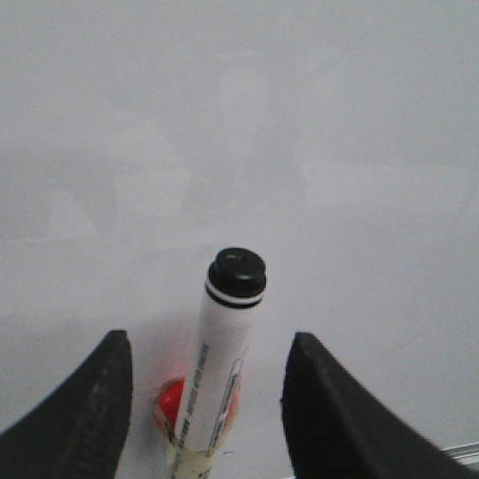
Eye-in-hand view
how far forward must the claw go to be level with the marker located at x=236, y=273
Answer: 2.8 centimetres
